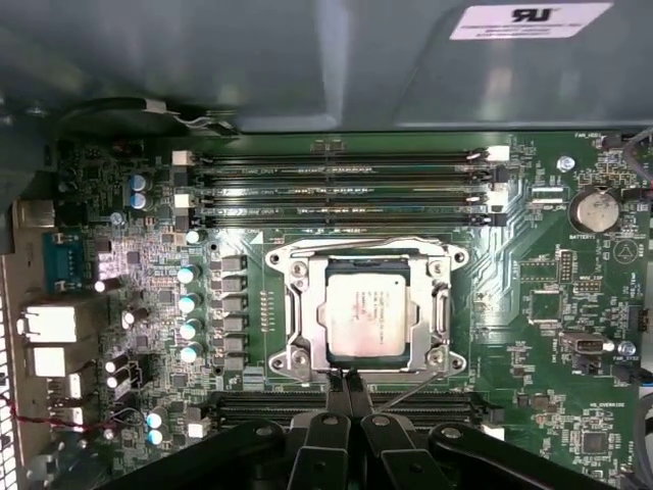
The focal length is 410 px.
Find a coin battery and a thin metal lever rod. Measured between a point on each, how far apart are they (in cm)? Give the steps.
Coin battery: at (594, 211), depth ≈ 19.6 cm
Thin metal lever rod: at (403, 396), depth ≈ 20.4 cm
Gap across the image ≈ 13.1 cm
Depth gap = 20.4 - 19.6 = 0.8 cm
Distance = sqrt(gap across the image^2 + depth gap^2) = sqrt(13.1^2 + 0.8^2) = 13.1 cm
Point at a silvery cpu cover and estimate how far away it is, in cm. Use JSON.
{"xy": [311, 317], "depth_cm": 20.4}
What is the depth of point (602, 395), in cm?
21.1
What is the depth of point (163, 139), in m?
0.206
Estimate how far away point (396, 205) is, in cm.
20.3
